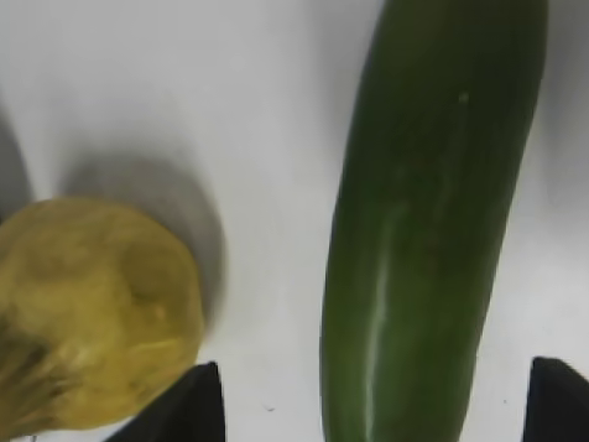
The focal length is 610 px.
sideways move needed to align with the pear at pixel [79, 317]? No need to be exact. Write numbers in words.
Left eight centimetres.
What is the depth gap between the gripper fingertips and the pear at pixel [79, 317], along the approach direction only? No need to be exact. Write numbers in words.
Five centimetres.
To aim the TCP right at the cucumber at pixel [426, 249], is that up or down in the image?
Up.
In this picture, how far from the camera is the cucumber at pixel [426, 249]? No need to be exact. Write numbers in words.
Fifteen centimetres.
